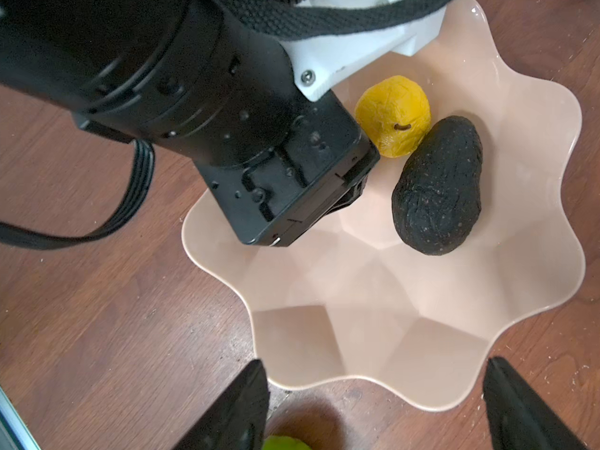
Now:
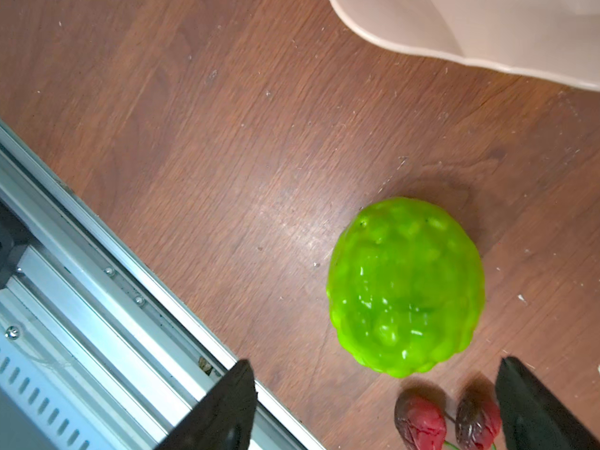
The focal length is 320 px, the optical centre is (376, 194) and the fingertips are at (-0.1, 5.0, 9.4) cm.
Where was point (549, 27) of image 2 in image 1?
[403, 334]
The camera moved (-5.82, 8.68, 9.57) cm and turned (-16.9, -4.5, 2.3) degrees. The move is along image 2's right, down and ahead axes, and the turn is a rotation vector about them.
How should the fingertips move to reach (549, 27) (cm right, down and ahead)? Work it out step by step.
In image 1: (403, 334)
Lens distortion: small, but non-square pixels can throw off triangulation
Estimated depth ≈ 12.9 cm
Right of the camera ≈ 7.0 cm
Down from the camera ≈ -6.3 cm
Offset = (right, down, depth) - fingertips = (7.0, -6.3, 12.9) - (-0.1, 5.0, 9.4) = (7.1, -11.3, 3.5) cm
Between the fingers? no
